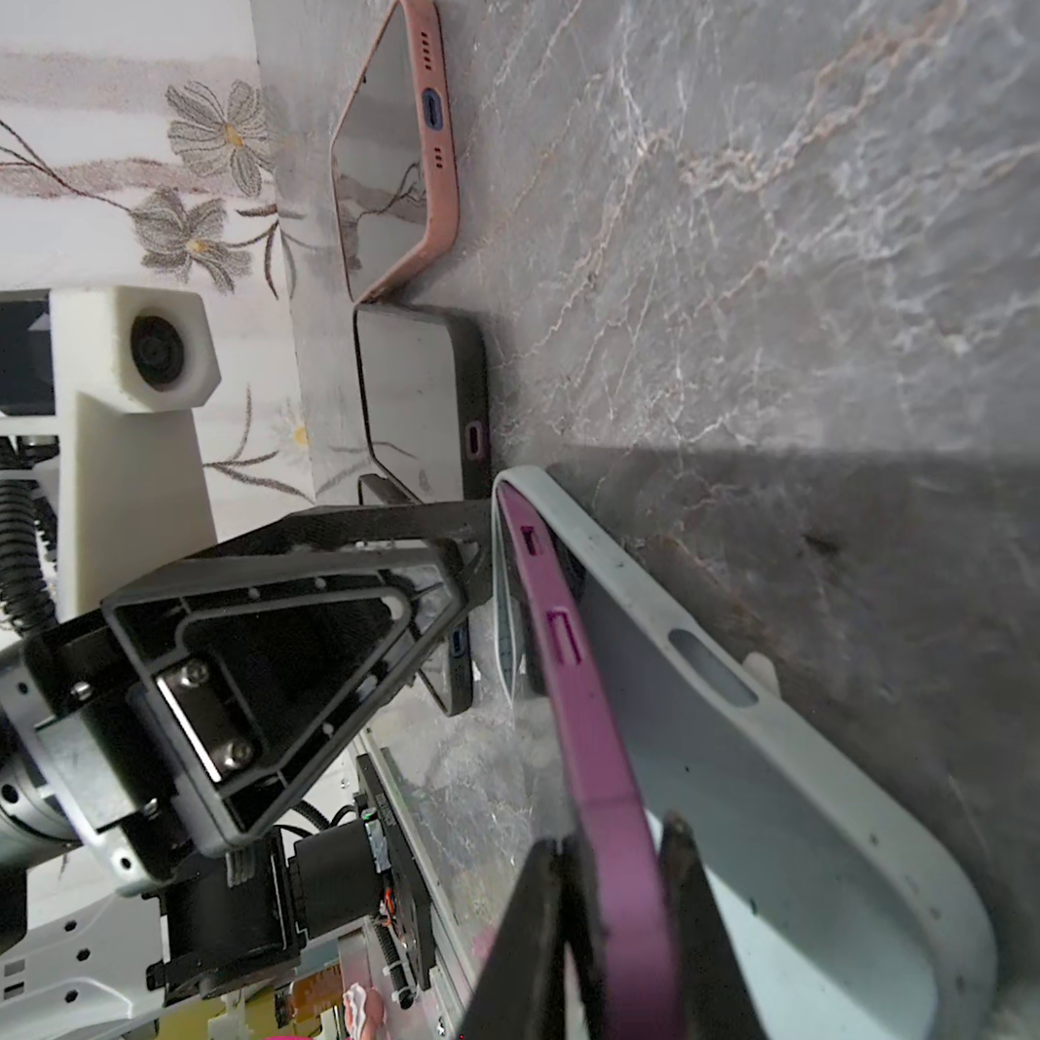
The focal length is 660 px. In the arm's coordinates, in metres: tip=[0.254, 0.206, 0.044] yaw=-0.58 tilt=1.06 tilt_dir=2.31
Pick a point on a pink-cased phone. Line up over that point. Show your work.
Pink-cased phone: pixel (398, 144)
Where the gripper would land: (798, 789)
Error right in the image: about -0.187 m
Error up in the image: about 0.129 m
Image right, in the arm's axes = (cos(yaw), sin(yaw)) = (cos(-0.58), sin(-0.58)) = (0.836, -0.548)
Image up, in the arm's axes = (-sin(yaw), cos(yaw)) = (0.548, 0.836)
Move = error right * image right + error up * image up = -0.187 * (0.836, -0.548) + 0.129 * (0.548, 0.836) = (-0.086, 0.210) m
New position = tip + move = (0.254, 0.206) + (-0.086, 0.210) = (0.168, 0.416) m
Length of the move = sqrt((-0.086)^2 + 0.210^2) = 0.227 m
Lined up before moving (within 0.02 m)? 0.227 >= 0.02, so no
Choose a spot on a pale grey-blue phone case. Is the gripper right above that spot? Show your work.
Pale grey-blue phone case: pixel (820, 831)
Where the gripper would land: (798, 789)
Error right in the image: about 0.014 m
Error up in the image: about 0.007 m (as if seen from straight overhead; perspective puts the point's pixel below the landing spot)
Image right, in the arm's axes = (cos(yaw), sin(yaw)) = (cos(-0.58), sin(-0.58)) = (0.836, -0.548)
Image up, in the arm's axes = (-sin(yaw), cos(yaw)) = (0.548, 0.836)
Move = error right * image right + error up * image up = 0.014 * (0.836, -0.548) + 0.007 * (0.548, 0.836) = (0.016, -0.002) m
New position = tip + move = (0.254, 0.206) + (0.016, -0.002) = (0.270, 0.204) m
Length of the move = sqrt(0.016^2 + (-0.002)^2) = 0.016 m
Lined up (within 0.02 m)? 0.016 < 0.02, so yes
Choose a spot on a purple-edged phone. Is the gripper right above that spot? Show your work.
Purple-edged phone: pixel (596, 712)
Where the gripper would land: (798, 789)
Error right in the image: about -0.002 m
Error up in the image: about 0.025 m
Image right, in the arm's axes = (cos(yaw), sin(yaw)) = (cos(-0.58), sin(-0.58)) = (0.836, -0.548)
Image up, in the arm's axes = (-sin(yaw), cos(yaw)) = (0.548, 0.836)
Move = error right * image right + error up * image up = -0.002 * (0.836, -0.548) + 0.025 * (0.548, 0.836) = (0.012, 0.022) m
New position = tip + move = (0.254, 0.206) + (0.012, 0.022) = (0.266, 0.228) m
Length of the move = sqrt(0.012^2 + 0.022^2) = 0.025 m
Lined up (within 0.02 m)? 0.025 >= 0.02, so no
